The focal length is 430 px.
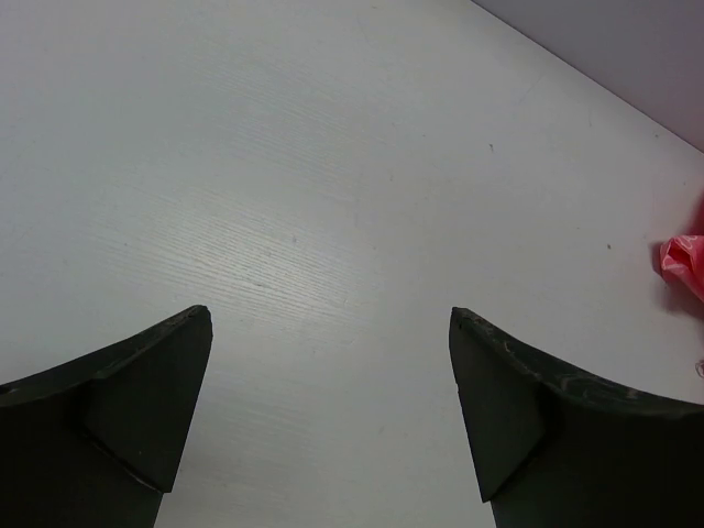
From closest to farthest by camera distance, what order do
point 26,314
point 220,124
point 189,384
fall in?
point 189,384 → point 26,314 → point 220,124

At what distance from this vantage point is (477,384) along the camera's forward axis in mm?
116

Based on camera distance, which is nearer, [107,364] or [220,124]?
[107,364]

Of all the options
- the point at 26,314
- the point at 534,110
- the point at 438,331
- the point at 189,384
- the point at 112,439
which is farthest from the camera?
the point at 534,110

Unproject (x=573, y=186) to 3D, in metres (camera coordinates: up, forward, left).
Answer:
(0.101, 0.530, -0.284)

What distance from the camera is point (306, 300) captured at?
1.266 feet

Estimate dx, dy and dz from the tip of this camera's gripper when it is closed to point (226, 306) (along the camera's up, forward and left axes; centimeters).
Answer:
(-1.5, 21.0, 9.3)

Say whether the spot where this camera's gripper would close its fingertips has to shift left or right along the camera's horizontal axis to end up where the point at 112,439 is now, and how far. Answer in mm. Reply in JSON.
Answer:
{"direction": "left", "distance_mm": 42}

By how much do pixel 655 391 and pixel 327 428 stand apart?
1.425ft

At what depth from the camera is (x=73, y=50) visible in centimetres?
34.3

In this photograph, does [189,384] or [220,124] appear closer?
[189,384]

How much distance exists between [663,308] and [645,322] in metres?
0.044

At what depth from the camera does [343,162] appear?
0.419m

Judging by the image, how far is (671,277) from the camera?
0.576 meters

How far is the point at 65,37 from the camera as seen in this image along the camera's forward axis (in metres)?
0.342

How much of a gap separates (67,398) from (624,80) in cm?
69.0

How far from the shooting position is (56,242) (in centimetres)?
32.1

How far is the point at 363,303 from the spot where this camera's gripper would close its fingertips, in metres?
0.258

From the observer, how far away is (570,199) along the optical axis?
0.525 m

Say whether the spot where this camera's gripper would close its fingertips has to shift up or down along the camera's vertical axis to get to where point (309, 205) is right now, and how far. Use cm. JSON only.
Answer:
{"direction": "up", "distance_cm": 7.5}

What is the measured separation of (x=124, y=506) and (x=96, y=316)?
0.270m

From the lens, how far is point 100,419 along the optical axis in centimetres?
8.4

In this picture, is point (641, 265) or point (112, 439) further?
point (641, 265)

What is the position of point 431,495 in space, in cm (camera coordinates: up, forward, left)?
(-21.4, 40.4, -8.3)

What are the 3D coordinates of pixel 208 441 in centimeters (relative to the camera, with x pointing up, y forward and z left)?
(-13.7, 34.0, 10.7)

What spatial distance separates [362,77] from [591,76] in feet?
1.102

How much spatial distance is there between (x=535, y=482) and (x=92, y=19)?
43.9 cm
